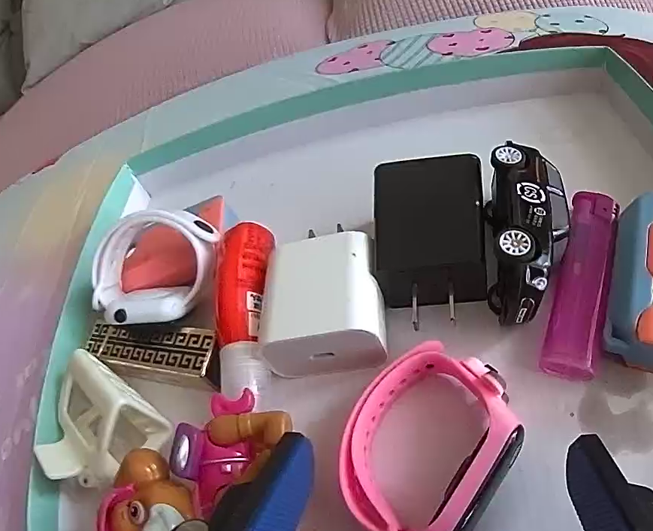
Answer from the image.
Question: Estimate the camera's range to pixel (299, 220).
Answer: 0.220 metres

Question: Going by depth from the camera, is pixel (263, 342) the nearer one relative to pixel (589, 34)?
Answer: Yes

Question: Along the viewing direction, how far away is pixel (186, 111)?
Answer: 0.353 metres

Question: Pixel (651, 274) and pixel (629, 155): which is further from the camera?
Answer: Pixel (629, 155)

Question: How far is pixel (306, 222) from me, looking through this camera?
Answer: 0.217 metres

